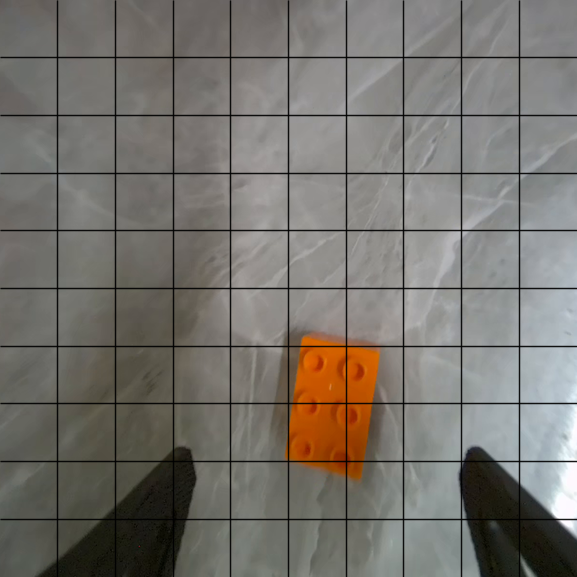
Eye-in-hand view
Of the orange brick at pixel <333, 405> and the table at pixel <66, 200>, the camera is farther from the table.
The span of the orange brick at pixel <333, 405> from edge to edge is 3.2 centimeters.
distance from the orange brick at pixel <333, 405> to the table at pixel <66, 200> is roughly 18.1 centimeters
